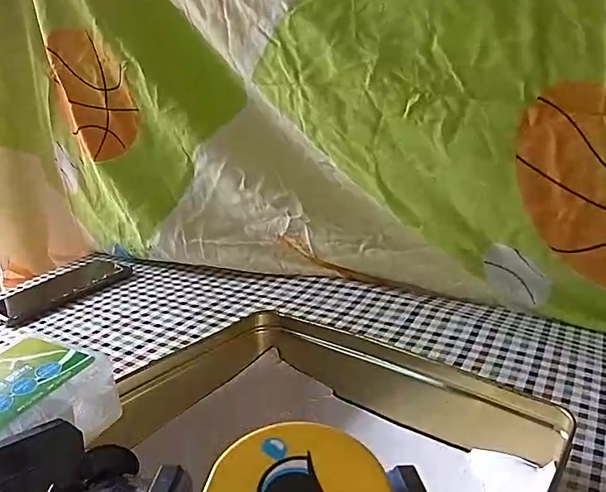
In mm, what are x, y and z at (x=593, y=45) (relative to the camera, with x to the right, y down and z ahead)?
(213, -160, 315)

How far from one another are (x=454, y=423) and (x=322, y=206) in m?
0.268

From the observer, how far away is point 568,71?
32.9 centimetres

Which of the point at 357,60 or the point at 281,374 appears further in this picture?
the point at 357,60

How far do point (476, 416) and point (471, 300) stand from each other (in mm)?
222

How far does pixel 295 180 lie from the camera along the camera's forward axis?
47.7 centimetres

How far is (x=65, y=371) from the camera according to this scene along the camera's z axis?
0.477ft

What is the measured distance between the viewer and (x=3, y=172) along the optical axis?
60.7 cm

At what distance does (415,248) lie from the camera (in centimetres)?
45.0

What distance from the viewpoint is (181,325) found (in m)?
0.415

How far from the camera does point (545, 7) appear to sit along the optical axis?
322mm

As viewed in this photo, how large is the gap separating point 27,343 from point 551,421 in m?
0.224

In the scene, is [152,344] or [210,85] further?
[210,85]

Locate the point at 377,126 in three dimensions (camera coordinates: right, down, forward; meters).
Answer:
(0.061, -0.101, 0.414)

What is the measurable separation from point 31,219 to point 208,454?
0.540 meters

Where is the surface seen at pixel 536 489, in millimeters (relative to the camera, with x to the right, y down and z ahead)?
(114, 111, 204)

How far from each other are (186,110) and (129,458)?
0.381 metres

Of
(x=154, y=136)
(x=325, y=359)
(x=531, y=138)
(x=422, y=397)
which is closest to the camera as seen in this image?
(x=422, y=397)

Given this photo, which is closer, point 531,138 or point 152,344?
point 531,138

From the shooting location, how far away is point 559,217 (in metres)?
0.362

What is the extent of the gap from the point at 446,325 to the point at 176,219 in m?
0.295

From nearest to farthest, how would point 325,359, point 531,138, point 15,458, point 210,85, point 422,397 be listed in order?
point 15,458 < point 422,397 < point 325,359 < point 531,138 < point 210,85

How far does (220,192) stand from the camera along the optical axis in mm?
507
